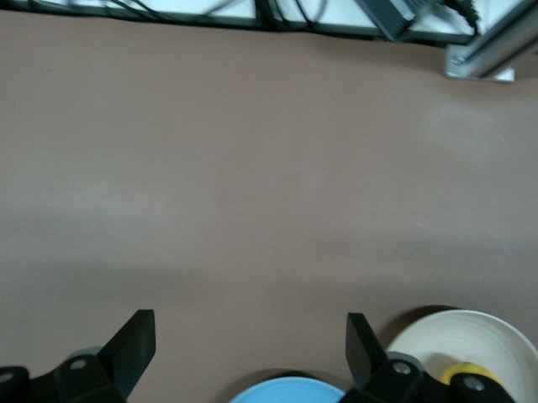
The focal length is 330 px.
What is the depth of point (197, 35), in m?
0.406
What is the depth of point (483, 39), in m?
0.366
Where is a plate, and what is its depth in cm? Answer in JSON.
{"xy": [288, 389], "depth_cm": 35.9}
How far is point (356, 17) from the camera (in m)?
0.424
